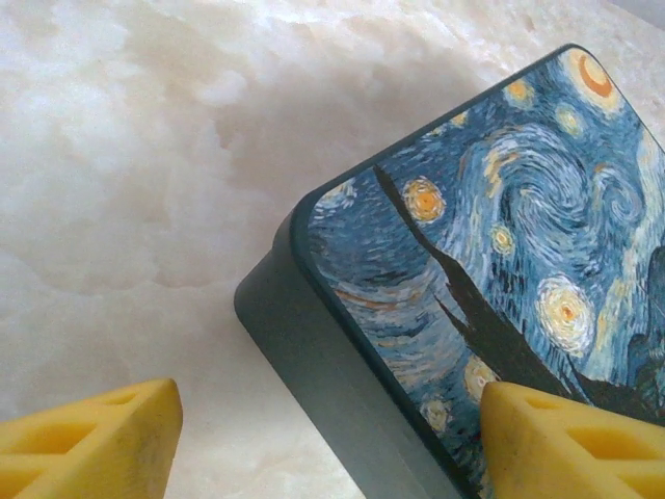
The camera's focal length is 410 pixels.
Input: How distant is the surface at (192, 411) from the surface at (283, 126)?
A: 26.6 cm
B: 6.0 cm
C: 12.6 cm
Output: C
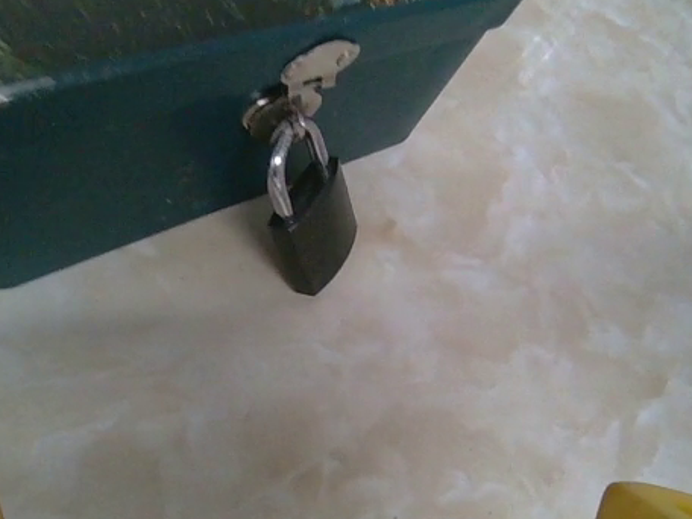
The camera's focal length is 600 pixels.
Input: How distant is the surface at (270, 489) from the surface at (31, 15)?
A: 12.1 cm
B: 23.6 cm
Output: A
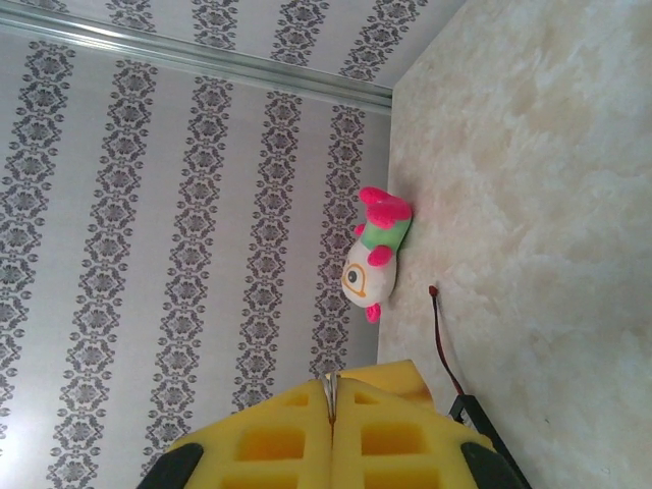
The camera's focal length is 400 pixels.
Input: How distant is the surface at (597, 373) from the surface at (71, 424)?
A: 104.3 cm
B: 221.4 cm
C: 71.6 cm
D: 152.0 cm
Output: C
